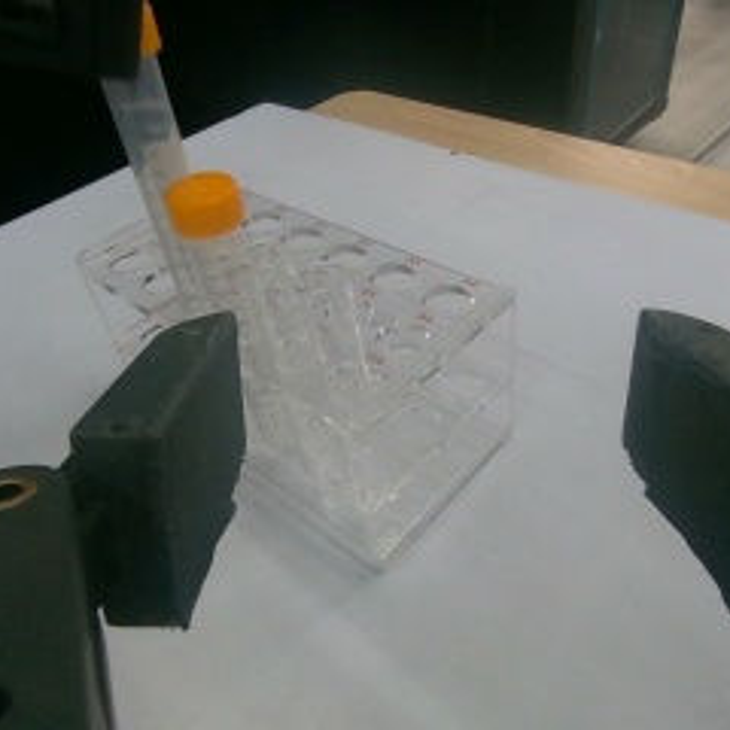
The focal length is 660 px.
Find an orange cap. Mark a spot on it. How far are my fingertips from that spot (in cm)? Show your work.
Where the fingertips would meet: pixel (441, 403), depth ≈ 11.2 cm
Orange cap: pixel (202, 199), depth ≈ 18.2 cm
Ahead = object depth - fingertip depth = 18.2 - 11.2 = 7.0 cm
Right of the fingertips ≈ -6.0 cm
Down from the fingertips ≈ -5.2 cm
Total distance = √(ahead² + right² + down²) = √(7.0² + (-6.0)² + (-5.2)²) = 10.6 cm
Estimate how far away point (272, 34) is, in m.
1.146
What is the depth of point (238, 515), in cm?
25.0
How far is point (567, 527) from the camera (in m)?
0.233
